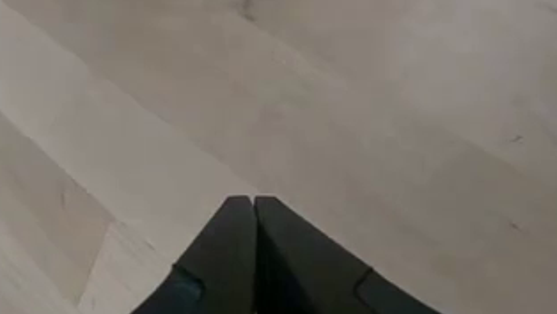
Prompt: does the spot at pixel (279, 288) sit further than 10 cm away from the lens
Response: No

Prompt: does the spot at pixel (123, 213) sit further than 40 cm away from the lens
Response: No

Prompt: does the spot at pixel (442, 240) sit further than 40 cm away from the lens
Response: No

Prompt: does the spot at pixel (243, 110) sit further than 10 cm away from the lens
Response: Yes

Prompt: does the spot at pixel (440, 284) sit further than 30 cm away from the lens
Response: No

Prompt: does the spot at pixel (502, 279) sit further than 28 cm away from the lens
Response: No

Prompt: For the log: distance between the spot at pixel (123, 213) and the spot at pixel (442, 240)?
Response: About 11.9 cm

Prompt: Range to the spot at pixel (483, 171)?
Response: About 15.9 cm

